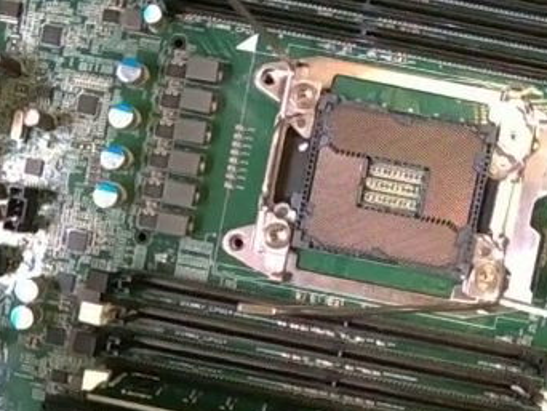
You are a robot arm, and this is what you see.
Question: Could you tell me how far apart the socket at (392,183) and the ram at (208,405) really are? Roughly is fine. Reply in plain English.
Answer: A string stretched from the socket at (392,183) to the ram at (208,405) would measure 93 mm.

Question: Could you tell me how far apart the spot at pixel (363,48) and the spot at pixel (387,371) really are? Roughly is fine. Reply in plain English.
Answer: A string stretched from the spot at pixel (363,48) to the spot at pixel (387,371) would measure 109 mm.

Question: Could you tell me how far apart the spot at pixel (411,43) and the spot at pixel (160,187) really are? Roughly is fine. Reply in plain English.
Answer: A string stretched from the spot at pixel (411,43) to the spot at pixel (160,187) would measure 96 mm.

